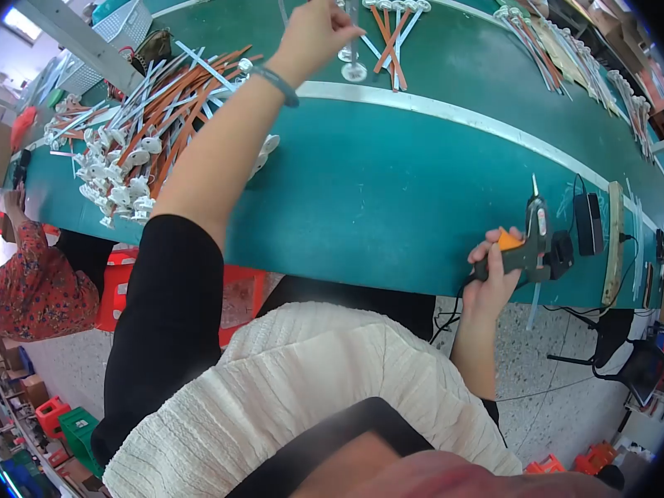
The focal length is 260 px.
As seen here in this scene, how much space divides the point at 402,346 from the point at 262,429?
0.177 m

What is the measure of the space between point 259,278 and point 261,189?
0.638 meters

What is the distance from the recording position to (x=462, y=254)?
1.211 ft

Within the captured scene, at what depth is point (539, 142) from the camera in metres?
0.352

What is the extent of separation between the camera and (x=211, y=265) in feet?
0.802

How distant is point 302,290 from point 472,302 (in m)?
0.336

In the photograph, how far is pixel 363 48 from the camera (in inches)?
15.37

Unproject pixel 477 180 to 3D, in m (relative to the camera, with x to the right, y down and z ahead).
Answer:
(0.248, -0.115, 0.370)

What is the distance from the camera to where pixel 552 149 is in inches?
14.18

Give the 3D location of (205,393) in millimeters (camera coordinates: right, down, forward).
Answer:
(-77, 90, 126)

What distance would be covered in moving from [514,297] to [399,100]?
0.366 m

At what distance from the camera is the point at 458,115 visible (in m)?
0.374

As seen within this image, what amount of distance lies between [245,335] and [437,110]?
1.455 feet

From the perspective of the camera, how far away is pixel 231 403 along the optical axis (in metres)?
0.128

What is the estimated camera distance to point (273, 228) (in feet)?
1.278

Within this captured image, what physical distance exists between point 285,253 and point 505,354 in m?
1.235

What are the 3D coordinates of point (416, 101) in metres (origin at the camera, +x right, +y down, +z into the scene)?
(0.150, -0.257, 0.377)

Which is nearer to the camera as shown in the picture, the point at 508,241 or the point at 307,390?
the point at 307,390

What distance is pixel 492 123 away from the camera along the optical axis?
0.374m
